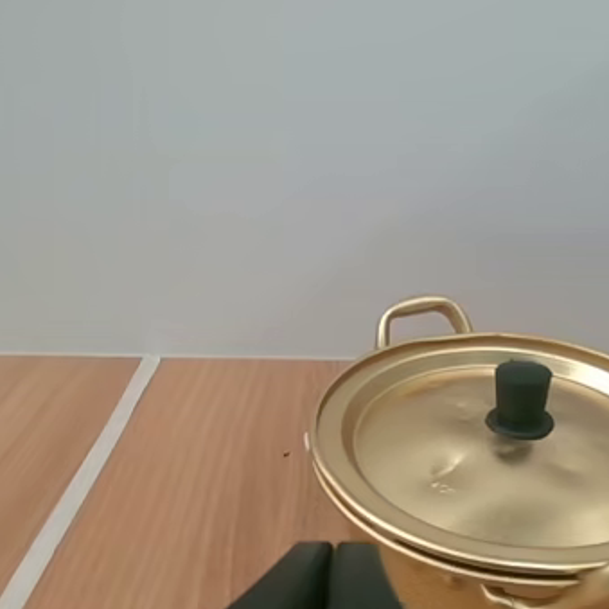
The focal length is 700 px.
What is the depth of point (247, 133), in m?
0.420
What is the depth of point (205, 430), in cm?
42.0
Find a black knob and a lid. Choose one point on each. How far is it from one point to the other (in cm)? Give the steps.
Black knob: pixel (520, 417), depth ≈ 28.1 cm
Lid: pixel (516, 453), depth ≈ 27.4 cm
Difference across the image ≈ 1.4 cm
Depth difference = 28.1 − 27.4 = 0.7 cm
Distance = √(difference across the image² + depth difference²) = √(1.4² + 0.7²) = 1.6 cm
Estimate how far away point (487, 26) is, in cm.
39.4
